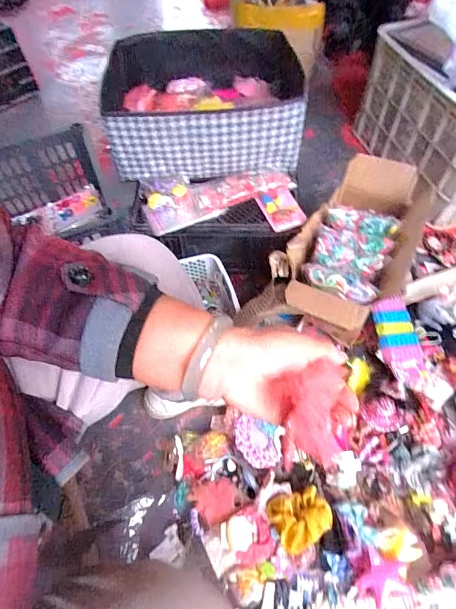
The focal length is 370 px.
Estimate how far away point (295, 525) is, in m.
0.558
